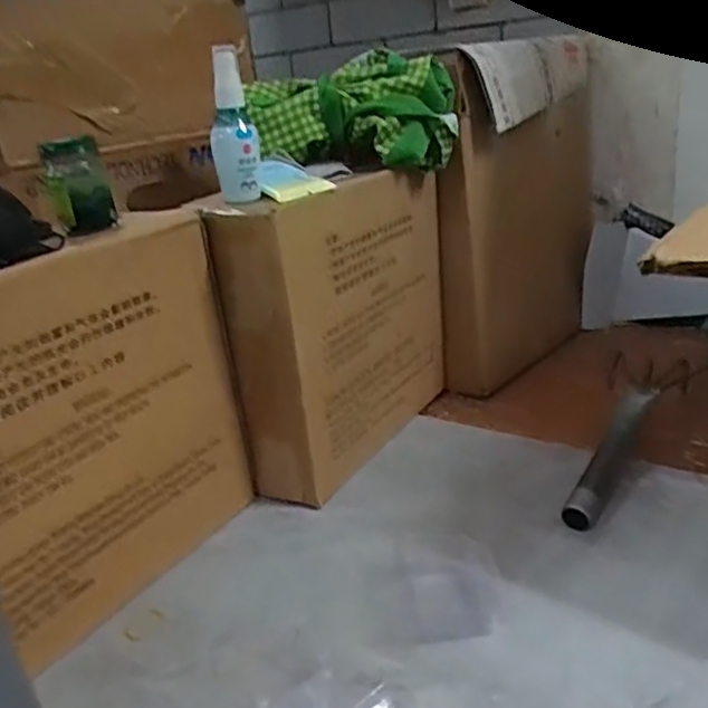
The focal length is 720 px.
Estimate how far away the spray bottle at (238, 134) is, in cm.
58.9
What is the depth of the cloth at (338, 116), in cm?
71.4
